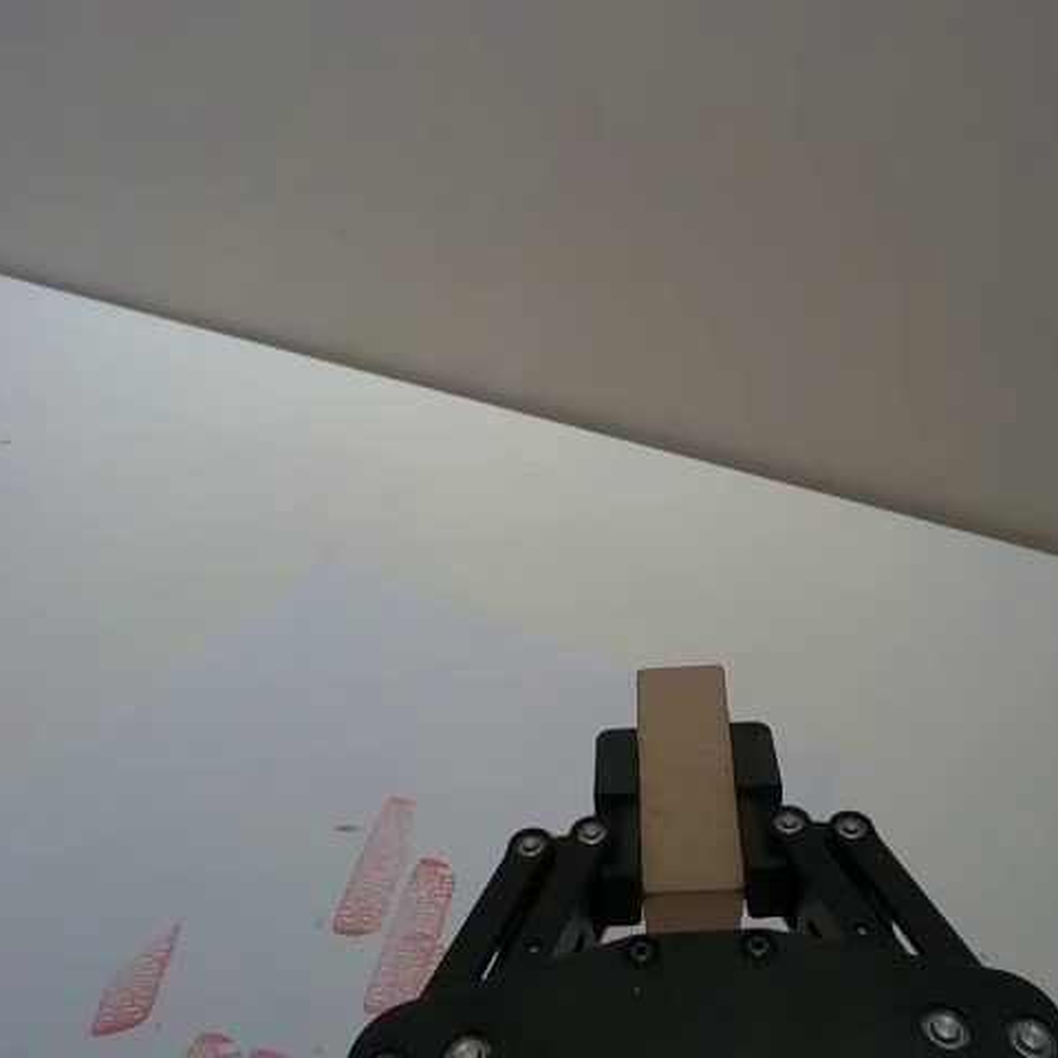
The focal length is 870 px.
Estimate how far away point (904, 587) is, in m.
0.366
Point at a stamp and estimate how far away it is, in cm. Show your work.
Pixel: (686, 761)
Opposite edges: (640, 800), (735, 796)
Size in the image = sqrt((735 - 640)**2 + (800 - 796)**2) = 95 px
Actual size ~ 1.7 cm
Depth = focal length * actual size / size in the image = 870 * 1.7 / 95 = 15.6 cm
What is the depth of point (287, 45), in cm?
39.8
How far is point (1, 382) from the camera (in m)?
0.435
